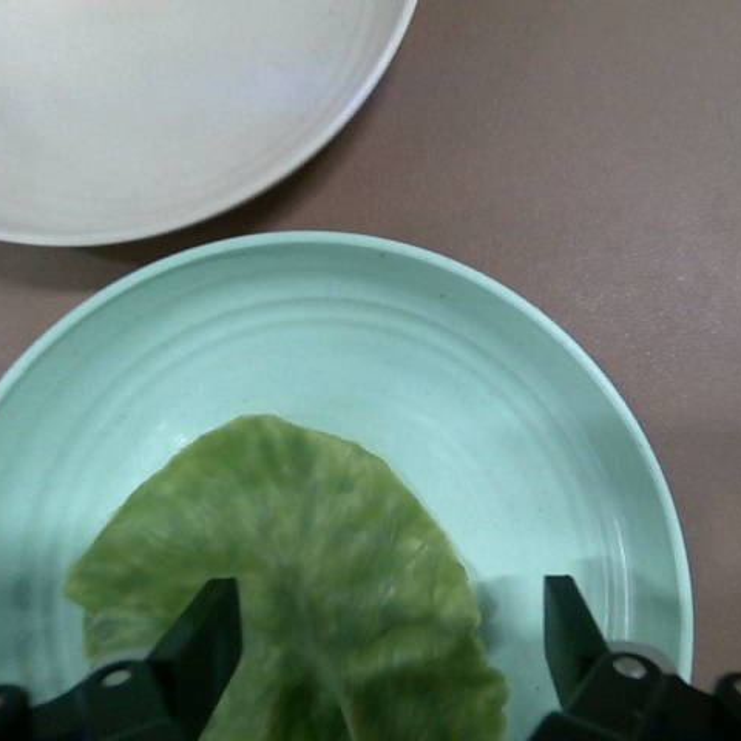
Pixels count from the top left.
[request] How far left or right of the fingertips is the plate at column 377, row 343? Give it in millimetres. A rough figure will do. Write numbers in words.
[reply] four millimetres to the left
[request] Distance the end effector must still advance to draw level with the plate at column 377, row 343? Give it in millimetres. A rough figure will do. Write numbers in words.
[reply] fourteen millimetres
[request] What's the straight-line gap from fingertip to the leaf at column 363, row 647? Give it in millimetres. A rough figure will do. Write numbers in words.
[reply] seventeen millimetres
